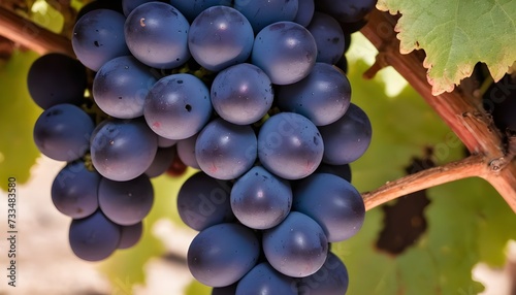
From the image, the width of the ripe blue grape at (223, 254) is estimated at 0.7 inches.
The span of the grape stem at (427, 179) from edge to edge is 0.2 inches.
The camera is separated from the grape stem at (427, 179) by 11.6 inches.
